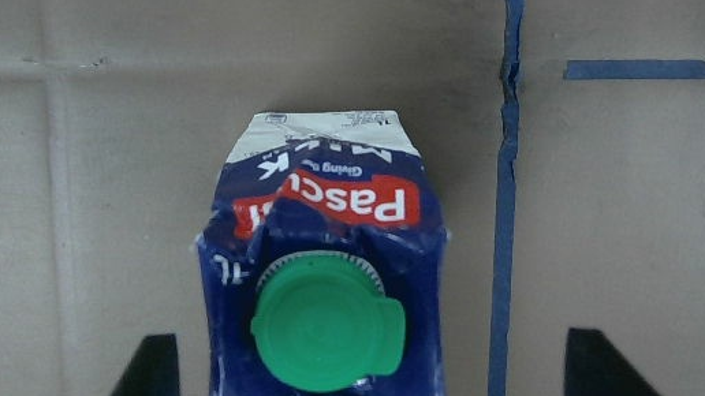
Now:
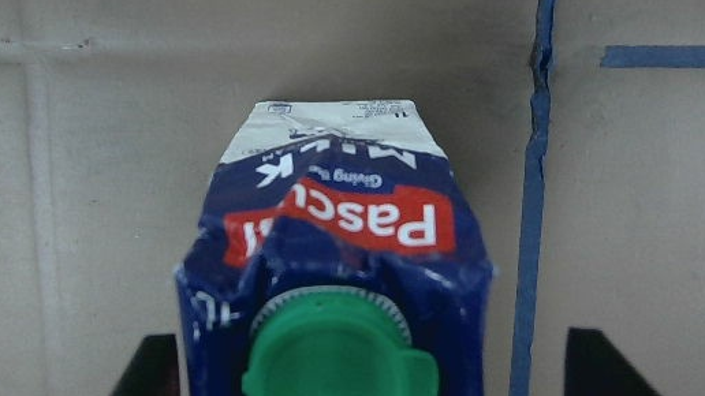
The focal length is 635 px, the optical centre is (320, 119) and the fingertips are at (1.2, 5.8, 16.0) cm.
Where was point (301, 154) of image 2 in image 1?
[295, 153]
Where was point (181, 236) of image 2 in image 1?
[187, 235]
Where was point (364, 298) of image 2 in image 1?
[346, 259]
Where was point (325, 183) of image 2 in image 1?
[316, 173]
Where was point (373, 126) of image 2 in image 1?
[359, 132]
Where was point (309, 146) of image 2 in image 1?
[302, 146]
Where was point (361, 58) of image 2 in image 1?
[348, 73]
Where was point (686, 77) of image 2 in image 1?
[640, 87]
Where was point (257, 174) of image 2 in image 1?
[258, 169]
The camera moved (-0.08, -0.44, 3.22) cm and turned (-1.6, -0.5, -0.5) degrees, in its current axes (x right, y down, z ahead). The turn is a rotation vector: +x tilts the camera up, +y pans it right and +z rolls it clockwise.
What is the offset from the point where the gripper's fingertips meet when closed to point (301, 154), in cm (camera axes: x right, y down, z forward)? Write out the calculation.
Match in image 1: (295, 153)
Lens distortion: small
Corrected for the turn = (295, 153) rotated by (1.6, 0.5, 0.5) degrees = (300, 135)
Parallax in y = 135 - 154 = -19 px
Pixels from centre = 135 - 119 = 16 px
Depth = (focal length * move down - pixels from centre * move ahead) / parallax = (635 * (-0.44) - 16 * 3.22) / (-19) = (-279.4 - 51.52) / (-19) = -330.92 / (-19) = 17.4 cm
Right of the camera = (x - centre x) * depth / focal length = (301 - 320) * 17.4 / 635 = -0.5 cm
Down from the camera = (y - centre y) * depth / focal length = (154 - 119) * 17.4 / 635 = 1.0 cm
From the fingertips = (right, down, depth) - fingertips = (-0.5, 1.0, 17.4) - (1.2, 5.8, 16.0) = (-1.7, -4.8, 1.4) cm
Between the fingers? no
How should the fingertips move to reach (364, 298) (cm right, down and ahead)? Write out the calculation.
Match in image 1: (346, 259)
Lens distortion: small
Corrected for the turn = (346, 259) rotated by (1.6, 0.5, 0.5) degrees = (350, 241)
Parallax in y = 241 - 298 = -57 px
Pixels from centre = 241 - 119 = 122 px
Depth = (focal length * move down - pixels from centre * move ahead) / parallax = (635 * (-0.44) - 122 * 3.22) / (-57) = (-279.4 - 392.84) / (-57) = -672.24 / (-57) = 11.8 cm
Right of the camera = (x - centre x) * depth / focal length = (364 - 320) * 11.8 / 635 = 0.8 cm
Down from the camera = (y - centre y) * depth / focal length = (298 - 119) * 11.8 / 635 = 3.3 cm
From the fingertips = (right, down, depth) - fingertips = (0.8, 3.3, 11.8) - (1.2, 5.8, 16.0) = (-0.4, -2.5, -4.2) cm
Between the fingers? no
